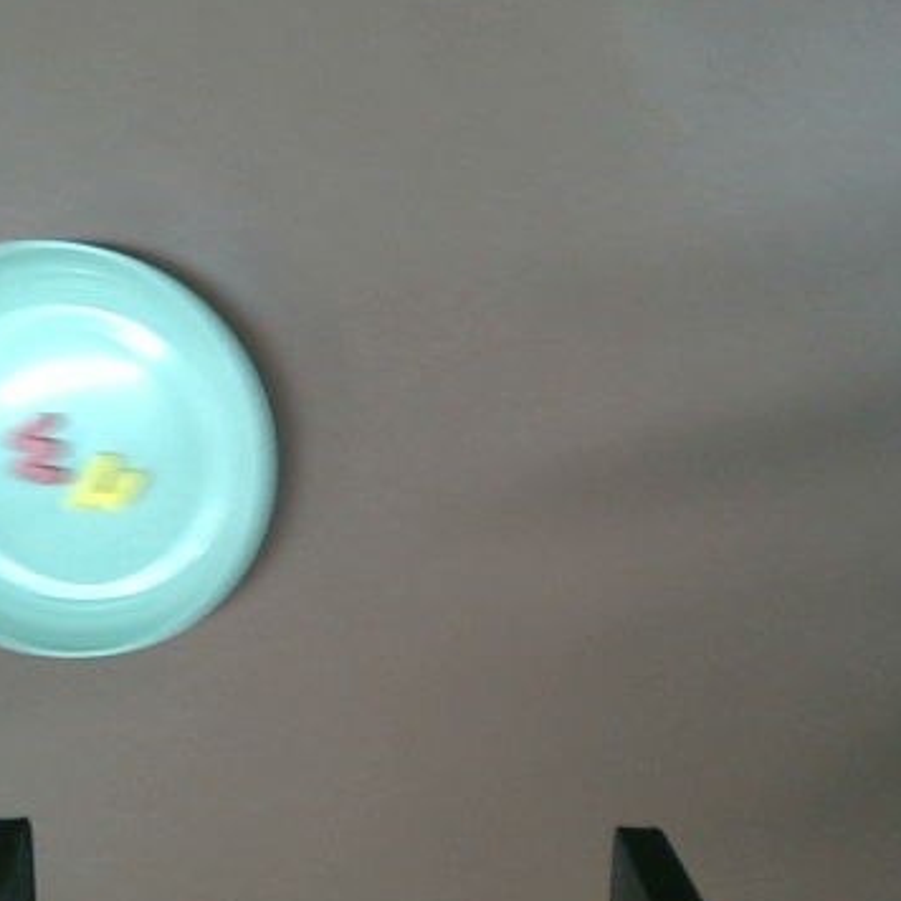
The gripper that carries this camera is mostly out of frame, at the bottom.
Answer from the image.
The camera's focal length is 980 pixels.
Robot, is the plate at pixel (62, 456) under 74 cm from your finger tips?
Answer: yes
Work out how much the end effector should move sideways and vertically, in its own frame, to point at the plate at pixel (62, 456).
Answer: left by 15.0 cm, then up by 5.8 cm
